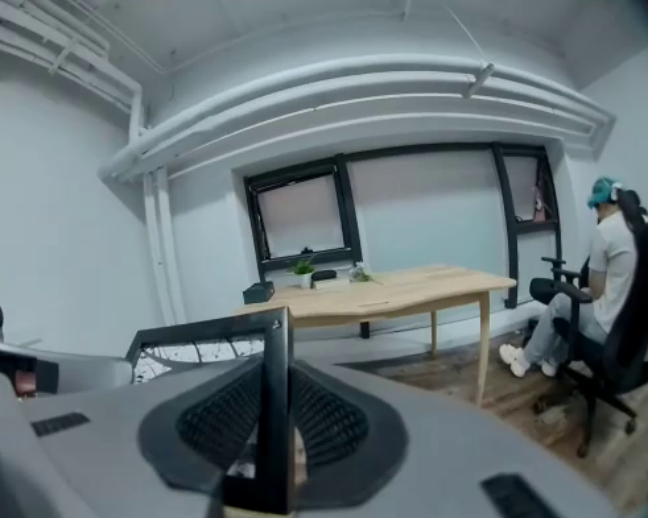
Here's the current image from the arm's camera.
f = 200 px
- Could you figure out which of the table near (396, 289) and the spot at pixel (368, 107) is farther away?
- the spot at pixel (368, 107)
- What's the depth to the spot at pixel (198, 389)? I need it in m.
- about 0.06 metres
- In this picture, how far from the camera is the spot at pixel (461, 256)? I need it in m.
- about 1.86 metres
